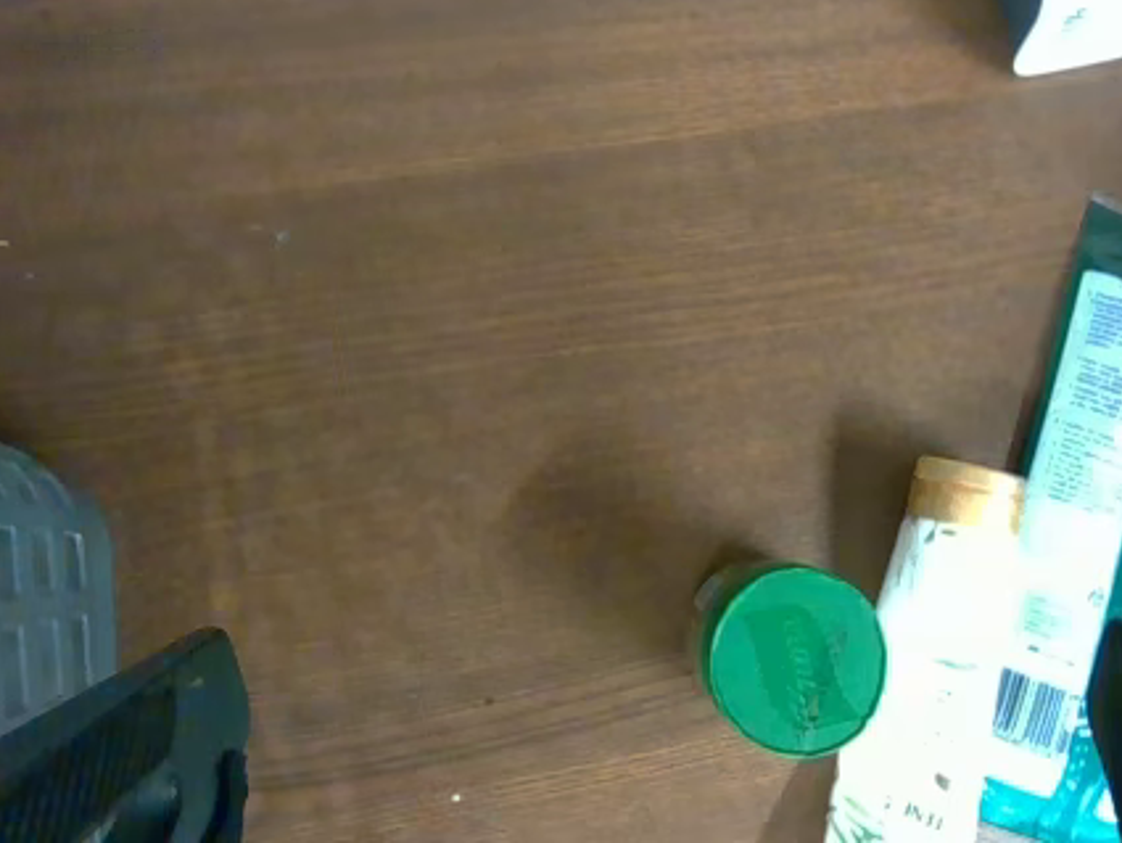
Hey, quick question: would the round green-lidded container at (790, 648) be too wide for the gripper if the fingers open to 0.04 meters? Format: JSON
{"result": true}
Is it left or right that the round green-lidded container at (790, 648) needs to move in order to be horizontally centred in the image? Format: JSON
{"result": "left"}
